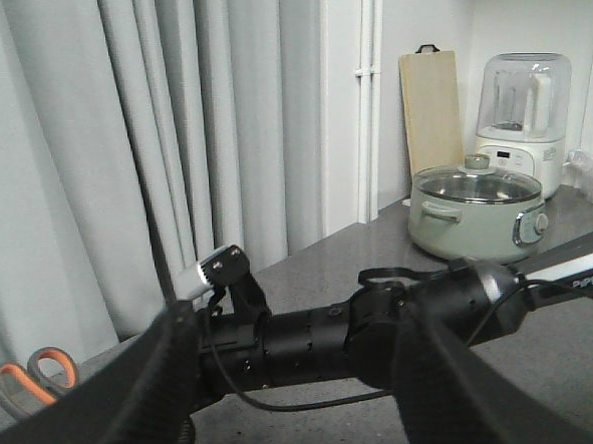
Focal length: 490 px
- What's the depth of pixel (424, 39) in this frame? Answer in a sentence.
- The distance between the lens and pixel (424, 39) is 1242 millimeters.
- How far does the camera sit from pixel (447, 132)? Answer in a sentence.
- The distance from the camera to pixel (447, 132) is 1354 millimeters.
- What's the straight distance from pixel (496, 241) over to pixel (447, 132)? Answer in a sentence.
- Between pixel (496, 241) and pixel (447, 132), the distance is 547 millimeters.
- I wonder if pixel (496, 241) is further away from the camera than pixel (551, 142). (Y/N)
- N
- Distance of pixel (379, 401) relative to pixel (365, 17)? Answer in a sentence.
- A straight line from pixel (365, 17) to pixel (379, 401) would be 763 millimeters long.
